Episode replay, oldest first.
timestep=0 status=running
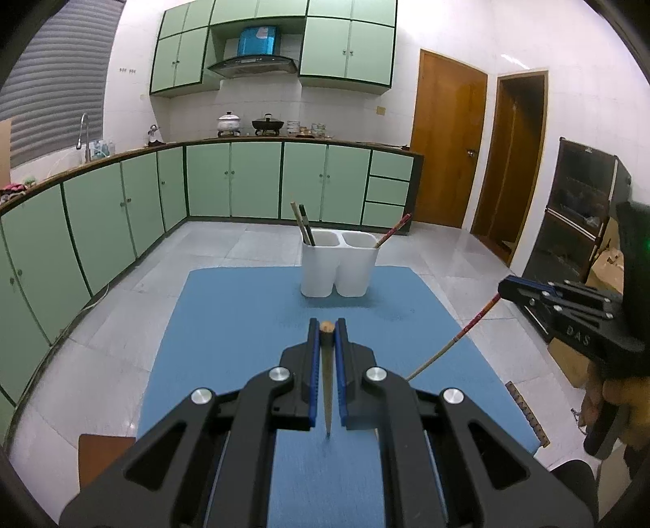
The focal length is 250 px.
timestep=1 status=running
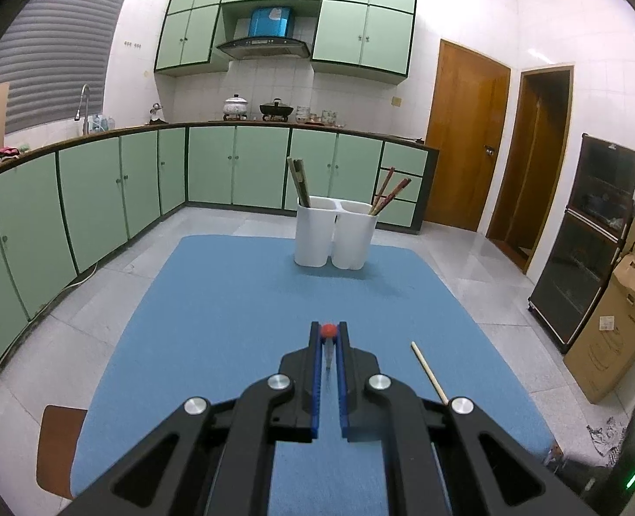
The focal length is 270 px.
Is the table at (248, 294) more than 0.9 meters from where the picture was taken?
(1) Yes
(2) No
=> (2) No
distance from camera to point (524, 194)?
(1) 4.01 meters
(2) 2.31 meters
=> (2) 2.31 meters
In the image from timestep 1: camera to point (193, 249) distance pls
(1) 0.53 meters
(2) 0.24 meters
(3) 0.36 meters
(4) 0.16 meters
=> (1) 0.53 meters
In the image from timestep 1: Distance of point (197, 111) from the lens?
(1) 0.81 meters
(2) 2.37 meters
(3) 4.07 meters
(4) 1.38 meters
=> (2) 2.37 meters
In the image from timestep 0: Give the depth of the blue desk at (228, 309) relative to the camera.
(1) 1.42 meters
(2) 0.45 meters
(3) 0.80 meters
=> (2) 0.45 meters
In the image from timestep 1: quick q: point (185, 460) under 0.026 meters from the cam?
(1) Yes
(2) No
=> (2) No
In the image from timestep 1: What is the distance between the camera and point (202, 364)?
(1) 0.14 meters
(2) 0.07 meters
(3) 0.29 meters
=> (3) 0.29 meters
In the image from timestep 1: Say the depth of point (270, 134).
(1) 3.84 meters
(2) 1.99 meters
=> (2) 1.99 meters
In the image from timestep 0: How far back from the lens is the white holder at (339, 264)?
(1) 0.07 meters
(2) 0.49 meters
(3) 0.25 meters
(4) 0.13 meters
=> (2) 0.49 meters
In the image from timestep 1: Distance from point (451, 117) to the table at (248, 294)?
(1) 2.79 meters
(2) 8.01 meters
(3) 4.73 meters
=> (1) 2.79 meters
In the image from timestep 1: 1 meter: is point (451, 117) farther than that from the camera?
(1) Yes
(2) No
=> (1) Yes
